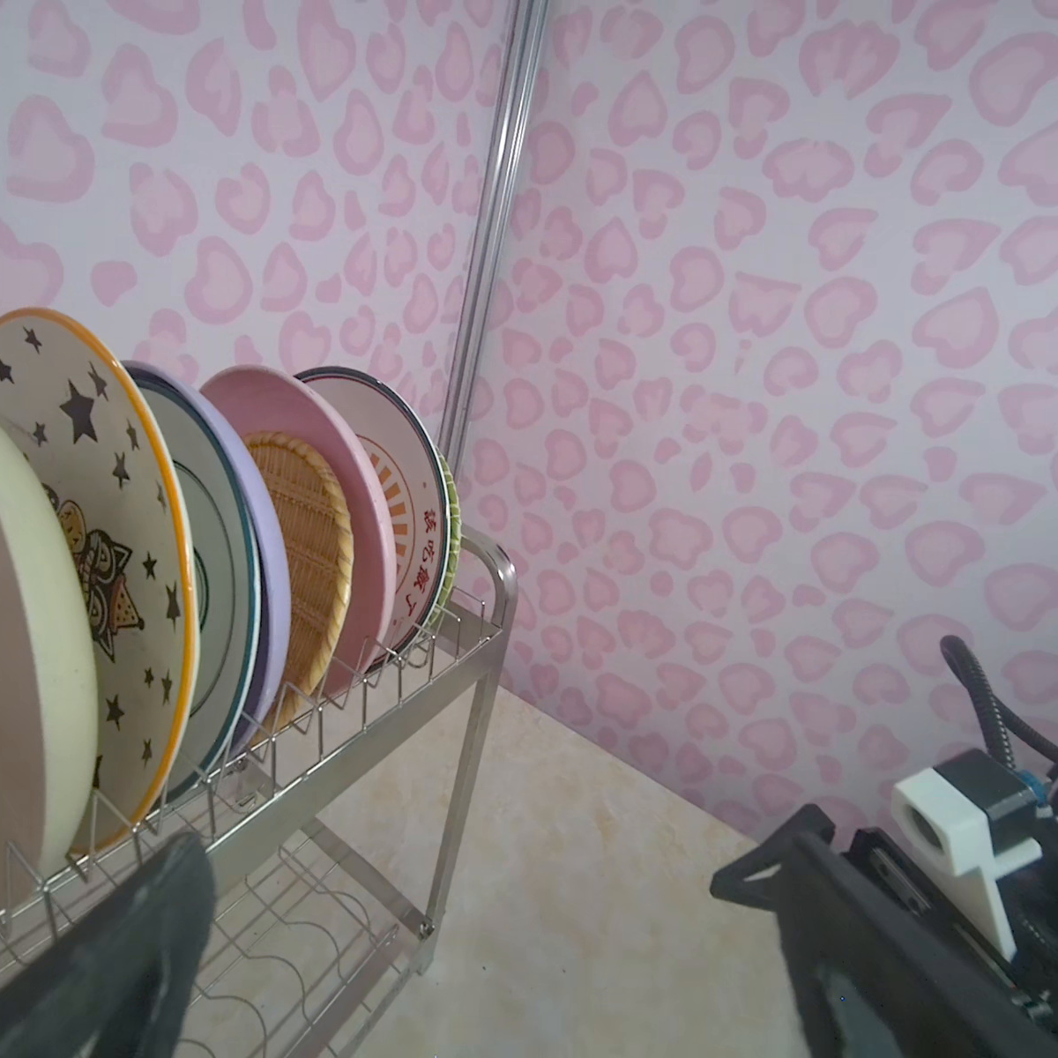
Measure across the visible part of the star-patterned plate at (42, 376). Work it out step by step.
Physical size ≈ 18.8 cm
Edge pixels: (18, 311), (179, 747)
Size in the image = √((179 - 18)² + (747 - 311)²) = 465 px
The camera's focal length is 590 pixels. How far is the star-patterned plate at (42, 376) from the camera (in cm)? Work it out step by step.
Depth = focal length × physical size / size in the image = 590 × 18.8 / 465 = 23.9 cm
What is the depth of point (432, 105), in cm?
69.8
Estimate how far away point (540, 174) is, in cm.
80.8
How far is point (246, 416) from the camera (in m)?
0.371
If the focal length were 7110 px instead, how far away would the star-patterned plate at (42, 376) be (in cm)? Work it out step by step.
Depth = focal length × physical size / size in the image = 7110 × 18.8 / 465 = 287.5 cm
